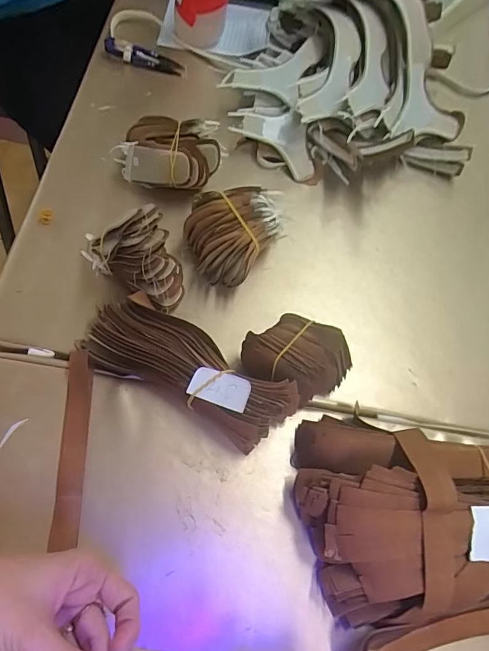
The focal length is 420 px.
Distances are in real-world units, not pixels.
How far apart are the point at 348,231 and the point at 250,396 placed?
0.802 feet

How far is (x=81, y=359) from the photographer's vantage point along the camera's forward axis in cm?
35.2

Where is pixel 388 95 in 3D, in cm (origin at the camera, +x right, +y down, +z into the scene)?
(14.3, -23.1, 51.3)

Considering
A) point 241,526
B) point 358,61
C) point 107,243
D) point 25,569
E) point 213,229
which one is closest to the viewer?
point 25,569

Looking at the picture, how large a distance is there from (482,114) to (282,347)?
1.507 ft

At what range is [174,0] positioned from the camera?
564 mm

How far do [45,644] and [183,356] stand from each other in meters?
0.223

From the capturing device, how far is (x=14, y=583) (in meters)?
0.194

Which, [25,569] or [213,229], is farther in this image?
[213,229]

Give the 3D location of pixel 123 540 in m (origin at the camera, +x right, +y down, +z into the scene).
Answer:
(-0.093, 0.168, 0.296)

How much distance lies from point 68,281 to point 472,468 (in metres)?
0.383

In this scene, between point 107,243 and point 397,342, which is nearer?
point 107,243

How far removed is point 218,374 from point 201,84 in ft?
1.345

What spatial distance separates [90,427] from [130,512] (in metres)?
0.079

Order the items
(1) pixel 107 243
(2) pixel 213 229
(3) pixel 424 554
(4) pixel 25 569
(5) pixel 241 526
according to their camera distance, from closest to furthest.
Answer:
(4) pixel 25 569 < (3) pixel 424 554 < (5) pixel 241 526 < (1) pixel 107 243 < (2) pixel 213 229

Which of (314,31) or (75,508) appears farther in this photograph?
(314,31)

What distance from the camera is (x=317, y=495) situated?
0.981ft

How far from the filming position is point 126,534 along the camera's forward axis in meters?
0.298

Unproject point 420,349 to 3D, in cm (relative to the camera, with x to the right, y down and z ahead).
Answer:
(16.8, 2.9, 43.8)

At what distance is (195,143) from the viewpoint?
0.450 m

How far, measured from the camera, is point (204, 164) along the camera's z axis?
1.527 feet

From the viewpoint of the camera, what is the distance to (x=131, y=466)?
1.064ft

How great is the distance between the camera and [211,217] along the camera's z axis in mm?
418
